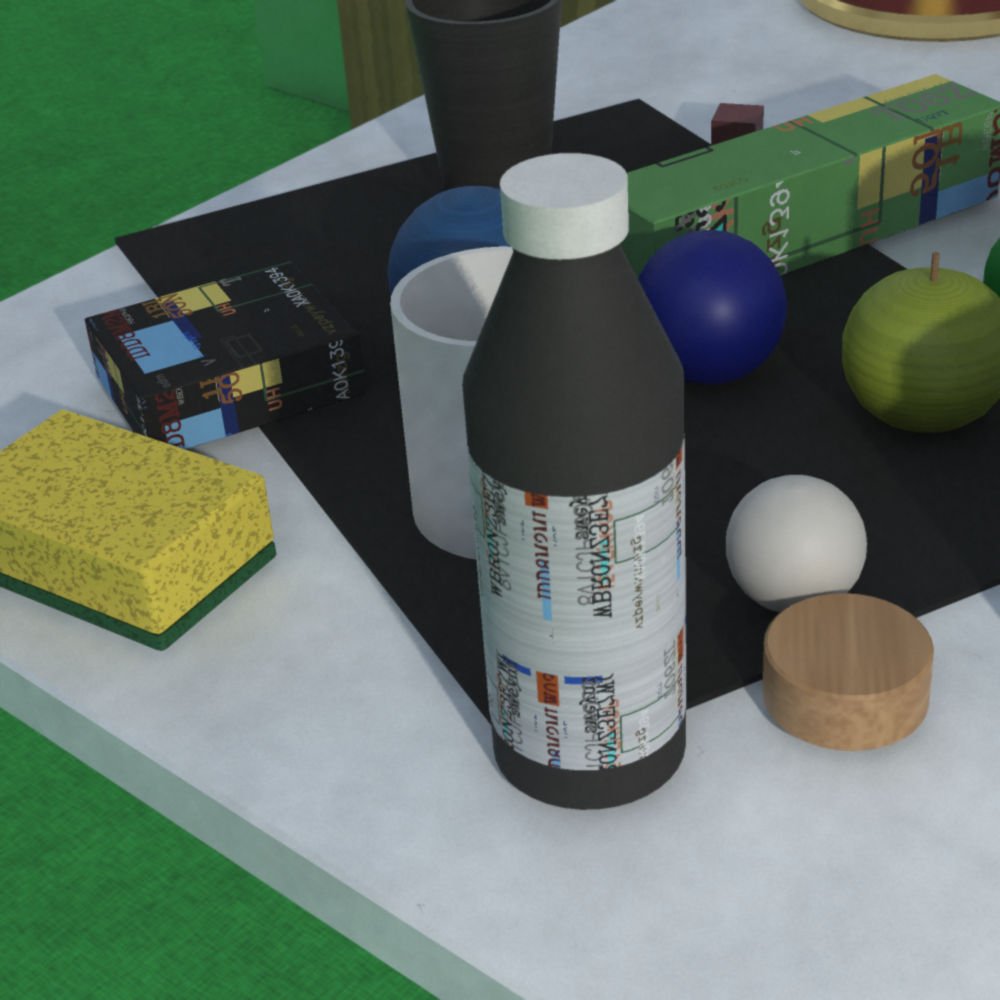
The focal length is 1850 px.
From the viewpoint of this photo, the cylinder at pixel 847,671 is 0.523m away.
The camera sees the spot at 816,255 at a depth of 0.764m.
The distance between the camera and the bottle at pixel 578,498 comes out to 0.454m.
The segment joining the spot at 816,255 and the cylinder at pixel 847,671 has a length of 0.285m.
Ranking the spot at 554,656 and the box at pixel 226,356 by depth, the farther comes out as the box at pixel 226,356.
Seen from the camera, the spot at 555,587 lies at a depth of 0.471m.
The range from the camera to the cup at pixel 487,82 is 0.780m.
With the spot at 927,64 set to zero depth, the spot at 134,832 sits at 0.709m.
